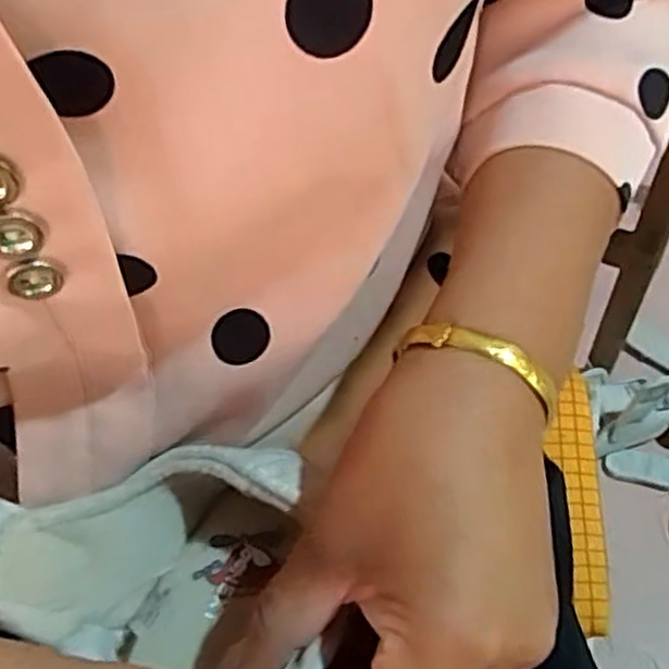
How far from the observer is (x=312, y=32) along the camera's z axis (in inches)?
6.64

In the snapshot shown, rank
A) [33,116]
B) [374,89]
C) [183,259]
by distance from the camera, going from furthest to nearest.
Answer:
[183,259] → [374,89] → [33,116]

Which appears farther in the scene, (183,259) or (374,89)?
(183,259)

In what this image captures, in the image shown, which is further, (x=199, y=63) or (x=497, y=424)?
(x=497, y=424)

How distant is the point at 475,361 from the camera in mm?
211

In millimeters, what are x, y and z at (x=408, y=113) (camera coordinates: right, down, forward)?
(18, -49, 183)

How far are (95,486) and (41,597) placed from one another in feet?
0.12

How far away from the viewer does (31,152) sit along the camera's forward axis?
6.38 inches

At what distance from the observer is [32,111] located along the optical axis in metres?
0.15

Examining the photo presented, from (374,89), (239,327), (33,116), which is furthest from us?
(239,327)

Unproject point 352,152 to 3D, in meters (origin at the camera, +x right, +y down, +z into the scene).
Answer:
(0.005, -0.041, 0.185)

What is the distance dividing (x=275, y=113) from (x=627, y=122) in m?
0.13

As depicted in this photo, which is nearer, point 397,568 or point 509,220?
point 397,568

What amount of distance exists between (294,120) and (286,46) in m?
0.01

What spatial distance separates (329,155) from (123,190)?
0.05m

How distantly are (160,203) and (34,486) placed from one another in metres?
0.11

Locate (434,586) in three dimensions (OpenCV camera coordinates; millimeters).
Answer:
(24, 60, 178)

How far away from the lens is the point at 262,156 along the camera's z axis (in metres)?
0.18

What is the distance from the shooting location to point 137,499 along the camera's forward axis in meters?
0.25

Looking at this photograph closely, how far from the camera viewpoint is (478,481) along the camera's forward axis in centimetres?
19.5

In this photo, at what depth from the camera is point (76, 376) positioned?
234 millimetres

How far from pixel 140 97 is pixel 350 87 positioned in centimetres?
4.4

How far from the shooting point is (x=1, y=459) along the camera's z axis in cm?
25.1
